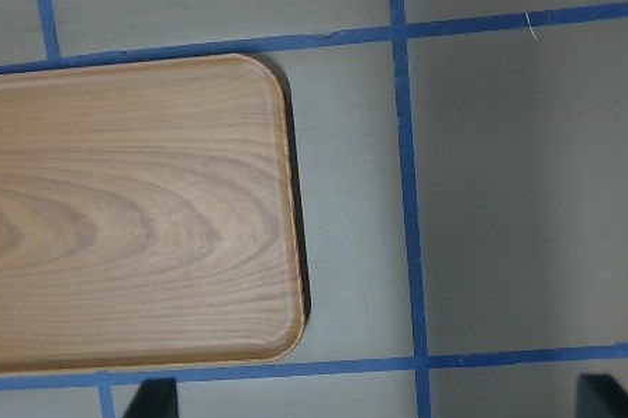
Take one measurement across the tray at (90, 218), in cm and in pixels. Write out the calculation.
Real size ≈ 22.7 cm
Opposite edges: (71, 69), (97, 367)
Size in pixels = sqrt((97 - 71)^2 + (367 - 69)^2) = 299 px
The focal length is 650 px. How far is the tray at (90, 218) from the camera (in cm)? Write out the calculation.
Distance = focal length * real size / size in pixels = 650 * 22.7 / 299 = 49.3 cm
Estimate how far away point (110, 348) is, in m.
0.495
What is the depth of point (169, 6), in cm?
45.1
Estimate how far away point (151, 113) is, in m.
0.462
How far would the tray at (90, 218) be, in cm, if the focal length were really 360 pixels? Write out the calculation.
Distance = focal length * real size / size in pixels = 360 * 22.7 / 299 = 27.3 cm
